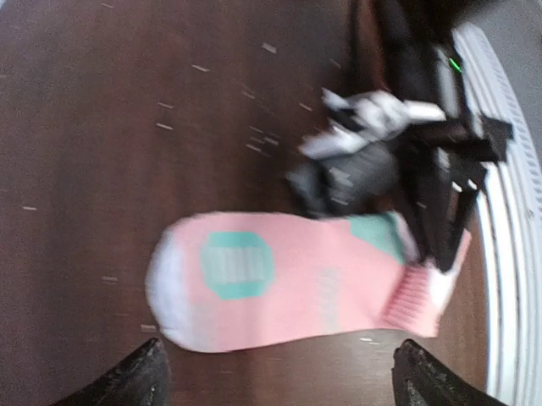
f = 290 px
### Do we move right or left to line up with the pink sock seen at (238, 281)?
The pink sock seen at (238, 281) lies to the gripper's left.

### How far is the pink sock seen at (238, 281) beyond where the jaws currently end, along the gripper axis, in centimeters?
The forward offset of the pink sock seen at (238, 281) from the gripper's fingertips along the gripper's axis is 9.3cm.

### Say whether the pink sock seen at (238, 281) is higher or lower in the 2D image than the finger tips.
The pink sock seen at (238, 281) is higher in the 2D image.

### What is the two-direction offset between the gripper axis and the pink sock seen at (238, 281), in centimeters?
To line the gripper up with the pink sock seen at (238, 281) in its own frame, it should move 3.0cm left and 3.8cm down.

